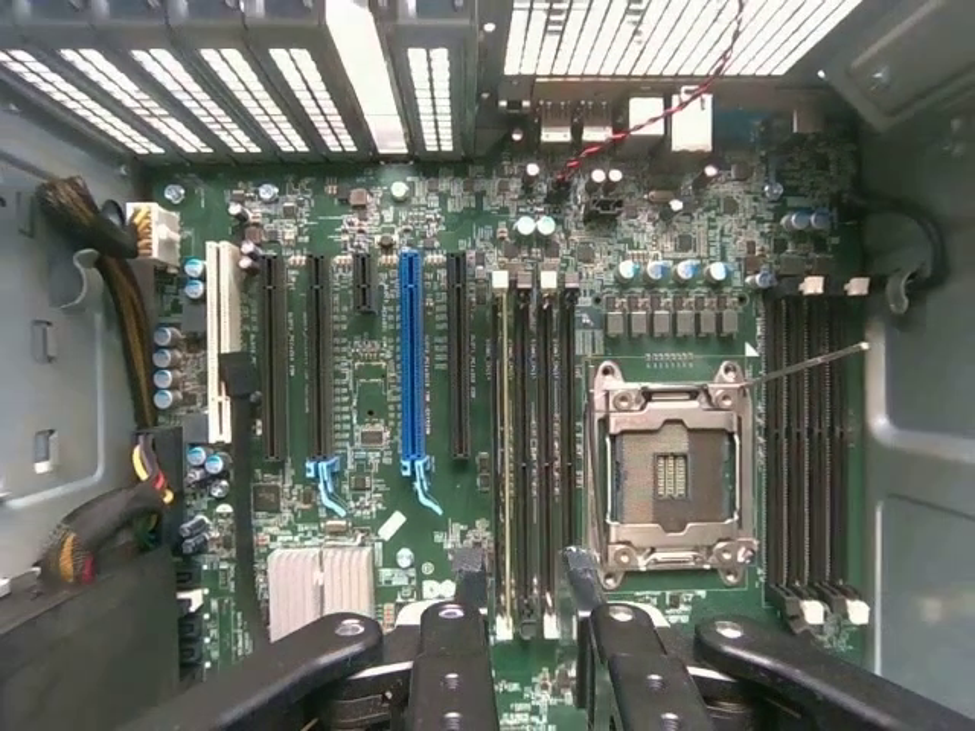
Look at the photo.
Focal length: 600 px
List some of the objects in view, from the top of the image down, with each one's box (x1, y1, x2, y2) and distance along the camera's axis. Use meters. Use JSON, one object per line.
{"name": "thin red wire", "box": [558, 0, 745, 180], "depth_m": 0.227}
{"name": "green computer motherboard", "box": [152, 134, 862, 728], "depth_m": 0.270}
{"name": "black power cable", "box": [850, 193, 949, 292], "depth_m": 0.261}
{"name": "blue expansion slot", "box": [398, 250, 442, 515], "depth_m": 0.257}
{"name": "black expansion slot", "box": [352, 251, 376, 314], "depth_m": 0.261}
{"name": "black memory slot", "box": [446, 253, 471, 458], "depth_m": 0.265}
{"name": "black expansion slot", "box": [306, 254, 334, 458], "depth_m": 0.261}
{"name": "black expansion slot", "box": [259, 256, 288, 460], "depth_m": 0.260}
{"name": "black memory slot", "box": [510, 280, 536, 637], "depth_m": 0.269}
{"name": "black memory slot", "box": [558, 288, 579, 548], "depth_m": 0.269}
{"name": "black memory slot", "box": [536, 292, 558, 602], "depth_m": 0.263}
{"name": "black memory slot", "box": [489, 297, 512, 614], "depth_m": 0.259}
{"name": "black memory slot", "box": [786, 298, 809, 586], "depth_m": 0.271}
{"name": "black memory slot", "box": [807, 298, 833, 583], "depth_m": 0.271}
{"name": "black memory slot", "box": [827, 298, 853, 583], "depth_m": 0.272}
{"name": "black power cable", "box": [219, 352, 270, 650], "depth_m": 0.248}
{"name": "silver CPU socket", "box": [585, 361, 757, 588], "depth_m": 0.271}

